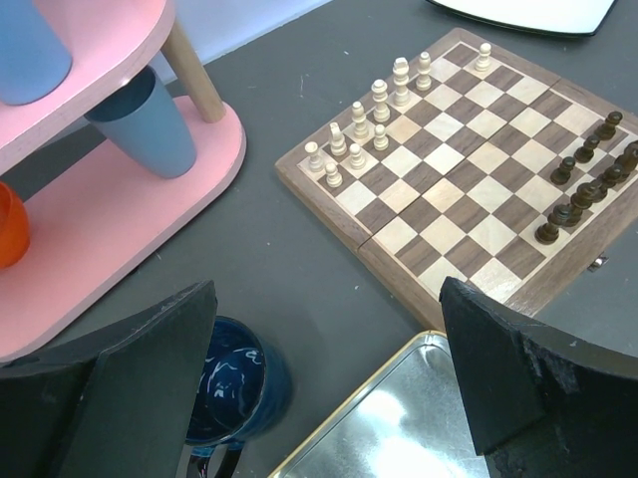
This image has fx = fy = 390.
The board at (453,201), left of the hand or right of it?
Right.

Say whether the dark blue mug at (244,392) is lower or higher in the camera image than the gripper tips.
Lower.

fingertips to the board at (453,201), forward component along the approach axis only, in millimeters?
183 millimeters.

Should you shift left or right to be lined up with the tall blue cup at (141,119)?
Left.

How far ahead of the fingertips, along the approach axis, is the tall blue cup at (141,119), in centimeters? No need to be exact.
23 centimeters.

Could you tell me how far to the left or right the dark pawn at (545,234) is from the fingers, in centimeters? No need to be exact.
Right by 19 centimeters.

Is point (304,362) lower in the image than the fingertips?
Yes.

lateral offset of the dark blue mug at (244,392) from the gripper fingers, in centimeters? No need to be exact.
Left by 7 centimeters.

